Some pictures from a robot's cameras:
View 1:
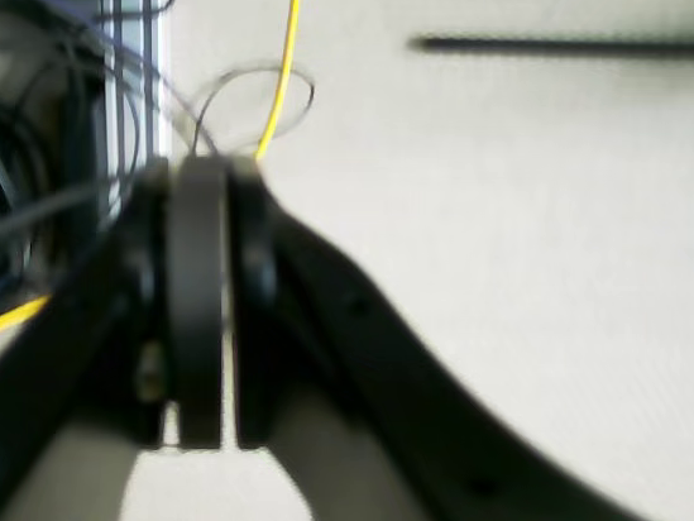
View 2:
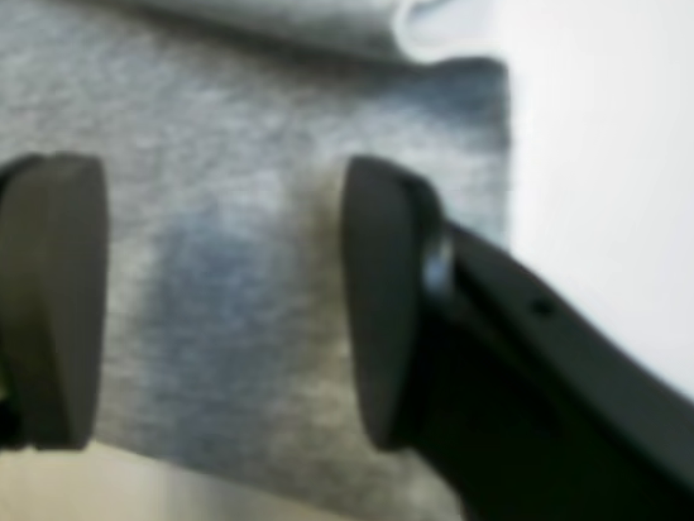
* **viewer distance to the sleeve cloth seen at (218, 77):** 5.5 inches
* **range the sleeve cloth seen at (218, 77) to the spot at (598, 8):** 2.7 inches
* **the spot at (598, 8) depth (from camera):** 4.6 inches
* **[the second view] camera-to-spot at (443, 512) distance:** 5.2 inches
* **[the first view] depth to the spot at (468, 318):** 29.1 inches
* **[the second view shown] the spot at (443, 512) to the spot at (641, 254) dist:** 2.2 inches
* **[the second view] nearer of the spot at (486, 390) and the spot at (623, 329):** The spot at (486, 390)
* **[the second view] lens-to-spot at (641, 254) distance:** 4.7 inches
